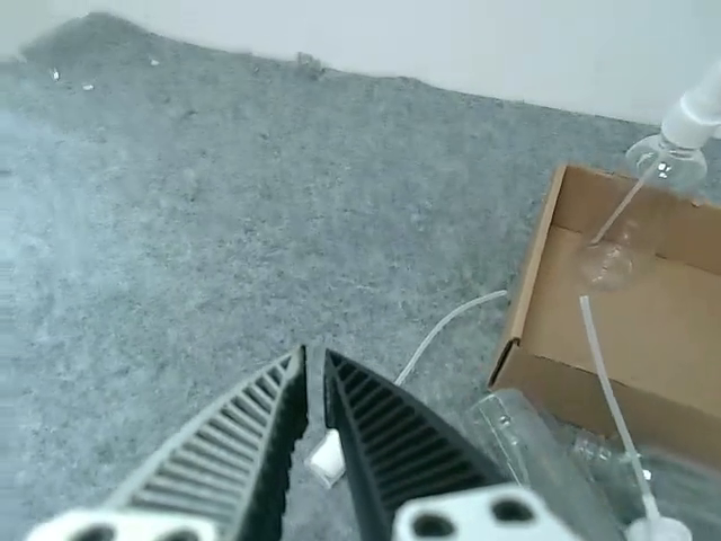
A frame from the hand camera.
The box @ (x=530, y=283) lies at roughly 10.2 in from the camera.
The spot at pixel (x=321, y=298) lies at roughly 11.5 in from the camera.
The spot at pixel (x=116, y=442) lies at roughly 9.8 in from the camera.
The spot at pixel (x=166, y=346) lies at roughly 10.8 in from the camera.
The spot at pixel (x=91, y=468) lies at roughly 9.5 in from the camera.
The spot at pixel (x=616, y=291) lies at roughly 12.2 in from the camera.
